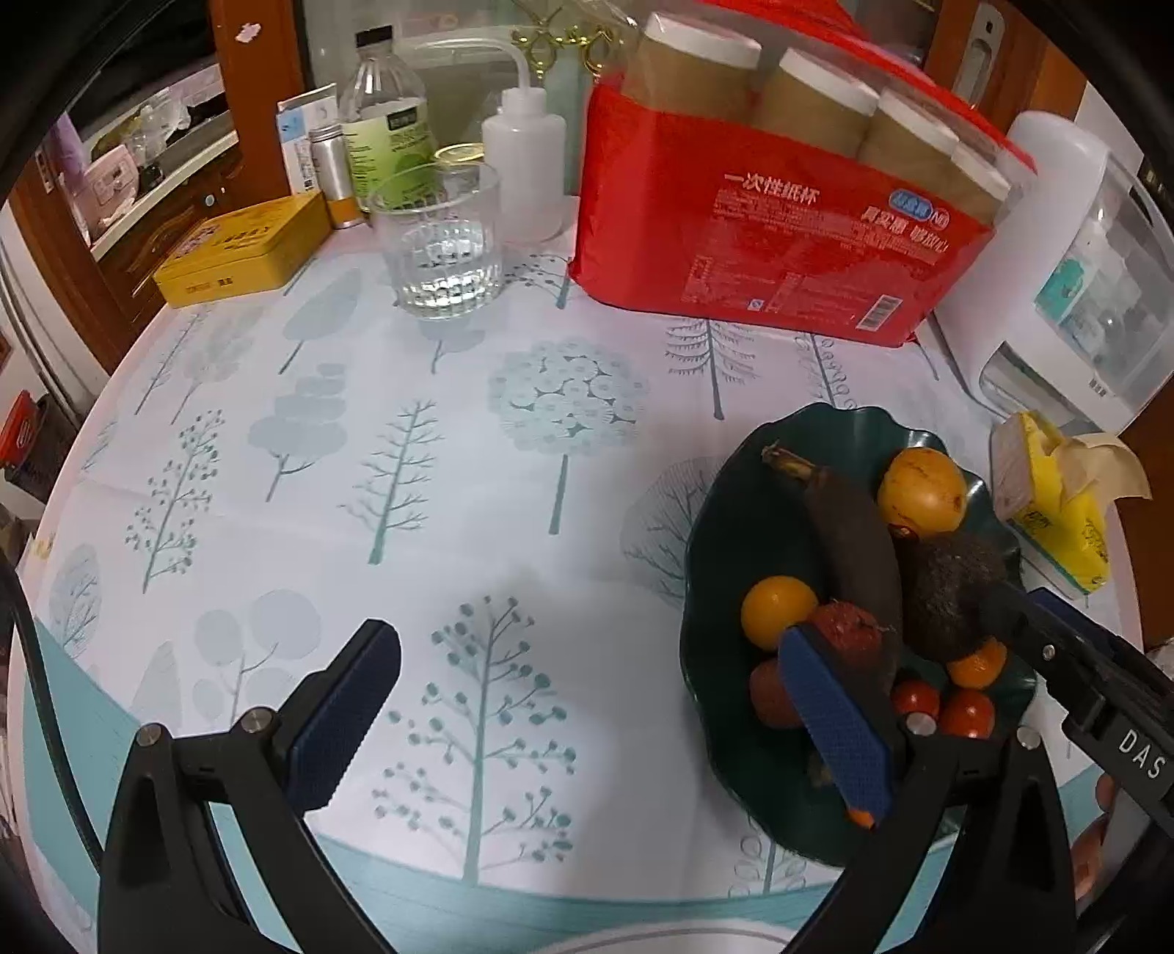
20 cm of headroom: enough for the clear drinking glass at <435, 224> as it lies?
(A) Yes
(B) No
(A)

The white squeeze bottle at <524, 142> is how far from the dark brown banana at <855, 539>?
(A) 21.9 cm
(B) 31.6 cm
(B)

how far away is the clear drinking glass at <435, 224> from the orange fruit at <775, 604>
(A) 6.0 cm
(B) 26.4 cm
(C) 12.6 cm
(B)

